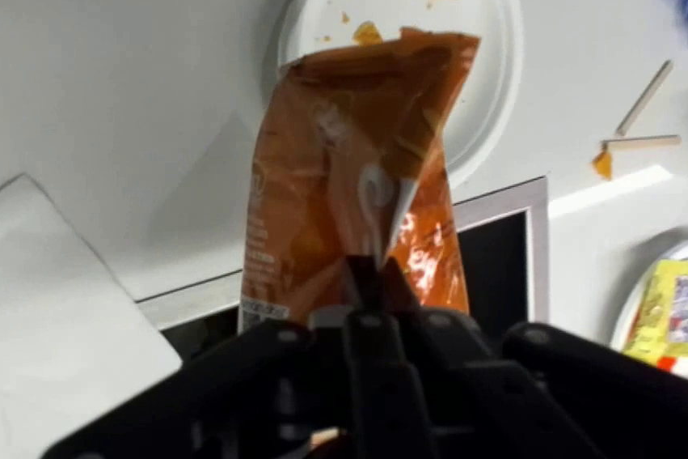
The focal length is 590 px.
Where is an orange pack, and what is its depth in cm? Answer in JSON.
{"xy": [350, 186], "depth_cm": 15.9}
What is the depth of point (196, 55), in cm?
26.9
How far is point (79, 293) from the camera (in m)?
0.27
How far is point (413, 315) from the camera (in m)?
0.13
